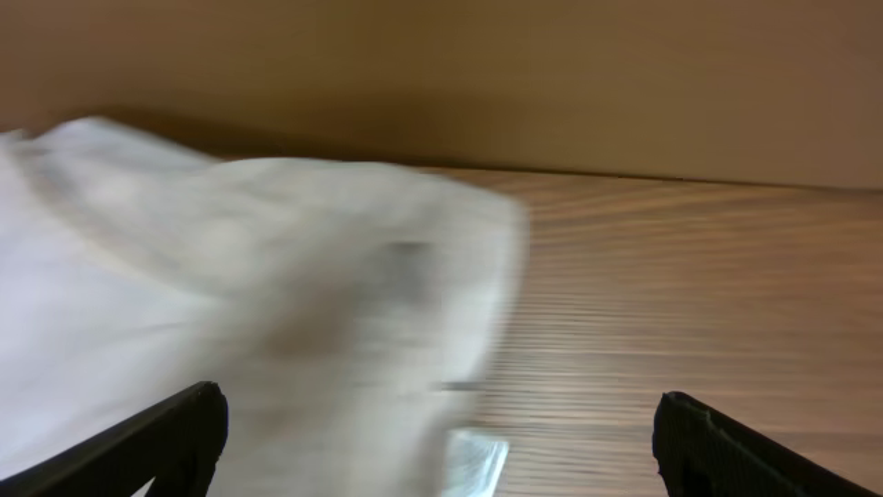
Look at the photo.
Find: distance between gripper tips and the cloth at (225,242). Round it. 13 cm.
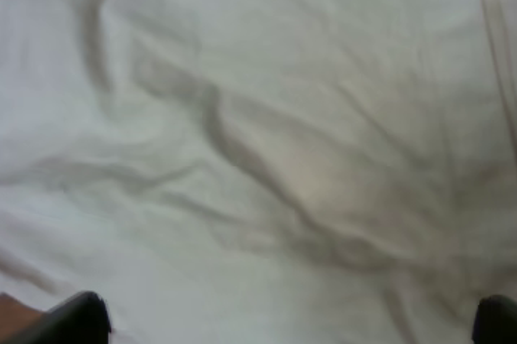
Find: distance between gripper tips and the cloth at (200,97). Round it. 19 cm.
